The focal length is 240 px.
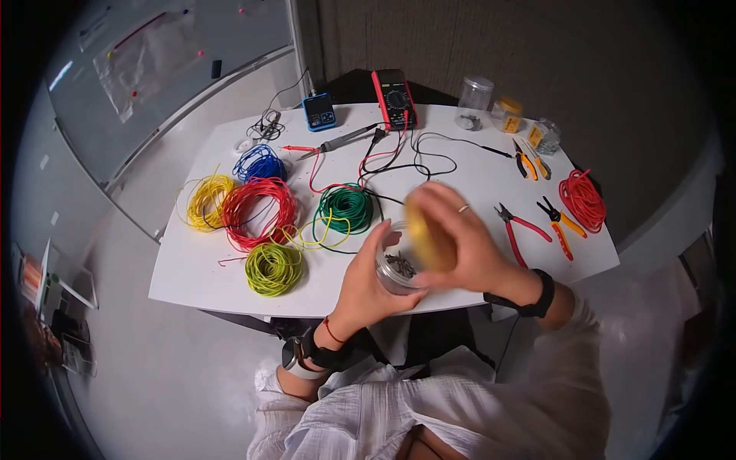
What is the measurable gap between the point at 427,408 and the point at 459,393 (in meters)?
0.043

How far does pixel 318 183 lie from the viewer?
1.552ft

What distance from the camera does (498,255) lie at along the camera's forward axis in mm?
218

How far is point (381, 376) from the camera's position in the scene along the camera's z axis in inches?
14.80

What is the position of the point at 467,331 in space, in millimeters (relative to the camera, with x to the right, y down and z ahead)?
(272, 294, 583)

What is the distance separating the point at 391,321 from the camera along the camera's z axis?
1033mm

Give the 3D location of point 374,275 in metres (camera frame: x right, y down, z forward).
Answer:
(0.004, 0.055, 0.269)

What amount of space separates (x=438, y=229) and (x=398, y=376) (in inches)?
12.34

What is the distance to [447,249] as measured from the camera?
0.210 m

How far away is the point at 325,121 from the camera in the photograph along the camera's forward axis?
0.546 meters

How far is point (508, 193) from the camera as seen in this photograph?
46.0cm

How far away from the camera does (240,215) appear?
0.422 meters

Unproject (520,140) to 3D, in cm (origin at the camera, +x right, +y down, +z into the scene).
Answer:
(44.6, -26.3, 56.8)

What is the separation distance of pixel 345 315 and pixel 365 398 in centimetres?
10.9

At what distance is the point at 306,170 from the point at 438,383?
465mm

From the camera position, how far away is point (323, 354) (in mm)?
275

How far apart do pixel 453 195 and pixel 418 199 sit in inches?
2.27
